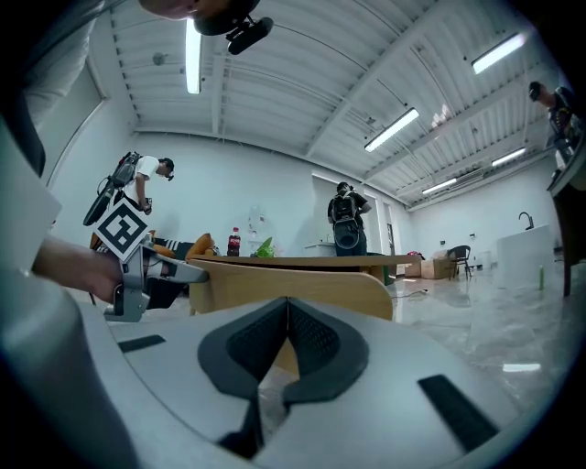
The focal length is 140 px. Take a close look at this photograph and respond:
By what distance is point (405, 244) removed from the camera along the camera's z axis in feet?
13.74

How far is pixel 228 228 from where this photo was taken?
6.907ft

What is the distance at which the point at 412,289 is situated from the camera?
68.36 inches

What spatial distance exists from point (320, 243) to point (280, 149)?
2.11 m

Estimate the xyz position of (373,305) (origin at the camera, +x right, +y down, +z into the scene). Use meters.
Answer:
(0.067, 0.061, 0.097)

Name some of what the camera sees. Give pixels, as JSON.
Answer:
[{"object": "panel", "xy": [293, 279]}]

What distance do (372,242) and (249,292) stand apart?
13.898 feet

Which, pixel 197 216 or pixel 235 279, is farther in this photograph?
pixel 197 216

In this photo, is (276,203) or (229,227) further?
(276,203)

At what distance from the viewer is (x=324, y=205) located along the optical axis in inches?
122.39

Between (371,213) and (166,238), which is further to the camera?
(371,213)

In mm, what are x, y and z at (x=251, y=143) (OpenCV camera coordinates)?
(-817, -1799, 2487)

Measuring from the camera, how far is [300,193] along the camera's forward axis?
9.222ft

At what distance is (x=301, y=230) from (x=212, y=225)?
155.5 centimetres

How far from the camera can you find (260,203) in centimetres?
241.2

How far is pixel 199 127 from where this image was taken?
6.782 feet

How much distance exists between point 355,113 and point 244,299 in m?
3.05

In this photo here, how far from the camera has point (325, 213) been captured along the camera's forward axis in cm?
304.4
